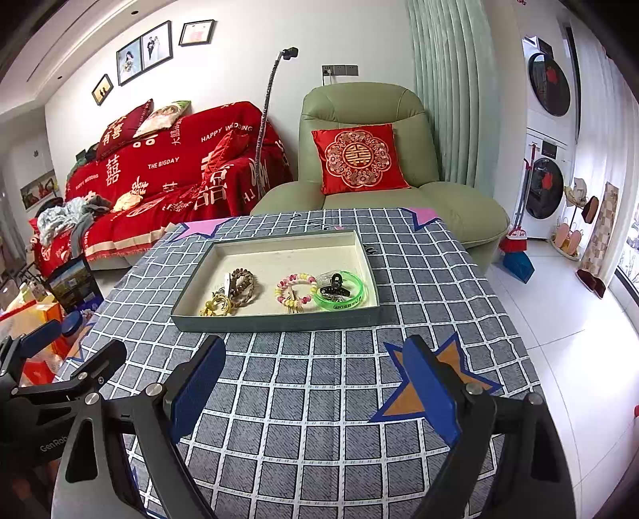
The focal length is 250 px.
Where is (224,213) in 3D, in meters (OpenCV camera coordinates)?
(-0.394, -0.262, 1.021)

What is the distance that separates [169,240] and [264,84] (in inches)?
59.48

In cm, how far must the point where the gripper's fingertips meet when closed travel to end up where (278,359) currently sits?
17.1

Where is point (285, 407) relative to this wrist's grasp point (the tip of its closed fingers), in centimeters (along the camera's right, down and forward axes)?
(-3.0, 10.5, 10.0)

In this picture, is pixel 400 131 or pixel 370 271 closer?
pixel 370 271

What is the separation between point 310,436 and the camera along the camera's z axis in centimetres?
20.1

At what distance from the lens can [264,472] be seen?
171mm

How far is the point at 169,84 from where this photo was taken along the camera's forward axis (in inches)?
52.21

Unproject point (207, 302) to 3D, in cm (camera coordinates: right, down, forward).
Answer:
(-16.1, 4.6, 35.2)

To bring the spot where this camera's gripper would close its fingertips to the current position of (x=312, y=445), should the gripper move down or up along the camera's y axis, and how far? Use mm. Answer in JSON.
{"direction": "down", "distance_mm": 128}

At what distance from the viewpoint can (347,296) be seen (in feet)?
1.16

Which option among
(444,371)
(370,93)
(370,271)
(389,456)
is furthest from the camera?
(370,93)

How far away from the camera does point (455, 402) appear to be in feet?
0.21

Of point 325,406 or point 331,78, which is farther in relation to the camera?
point 331,78

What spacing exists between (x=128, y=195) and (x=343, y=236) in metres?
1.81

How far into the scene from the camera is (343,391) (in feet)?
0.79

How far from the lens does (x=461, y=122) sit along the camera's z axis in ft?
2.85

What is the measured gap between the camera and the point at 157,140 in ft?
4.54

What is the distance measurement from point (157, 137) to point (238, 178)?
114.0 cm

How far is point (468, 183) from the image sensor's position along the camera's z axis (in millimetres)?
987

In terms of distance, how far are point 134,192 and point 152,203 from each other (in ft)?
1.59

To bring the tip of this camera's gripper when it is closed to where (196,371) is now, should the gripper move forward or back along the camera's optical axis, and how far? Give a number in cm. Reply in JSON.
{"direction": "back", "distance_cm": 4.8}

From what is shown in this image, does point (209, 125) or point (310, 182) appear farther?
point (209, 125)

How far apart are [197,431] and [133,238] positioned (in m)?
1.35

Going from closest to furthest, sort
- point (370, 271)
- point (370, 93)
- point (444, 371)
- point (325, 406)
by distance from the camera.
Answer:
point (444, 371) < point (325, 406) < point (370, 271) < point (370, 93)

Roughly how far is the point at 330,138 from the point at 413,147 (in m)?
0.44

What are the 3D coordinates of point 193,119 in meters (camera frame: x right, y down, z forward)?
(-0.851, -1.096, 1.349)
